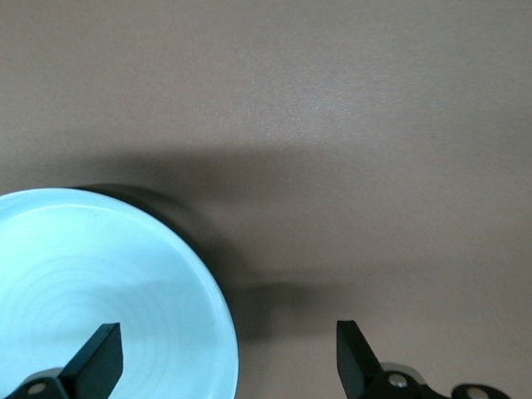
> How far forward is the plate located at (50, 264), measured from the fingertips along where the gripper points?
about 1.8 in
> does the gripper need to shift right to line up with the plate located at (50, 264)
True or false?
false
